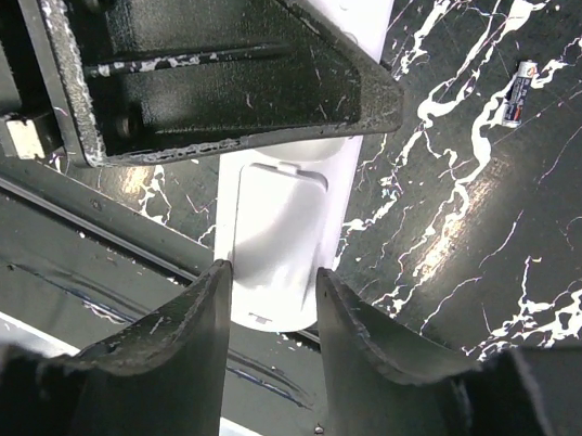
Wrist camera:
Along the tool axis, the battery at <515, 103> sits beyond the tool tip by 0.161 m.
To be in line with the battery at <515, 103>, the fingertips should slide 0.163 m right.
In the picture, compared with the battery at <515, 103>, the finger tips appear lower.
